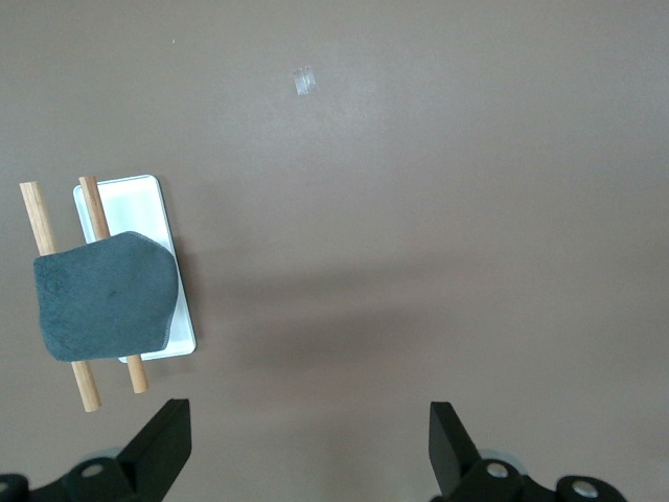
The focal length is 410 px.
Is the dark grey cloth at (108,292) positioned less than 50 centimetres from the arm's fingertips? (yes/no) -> yes
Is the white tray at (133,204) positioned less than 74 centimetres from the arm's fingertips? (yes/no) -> yes
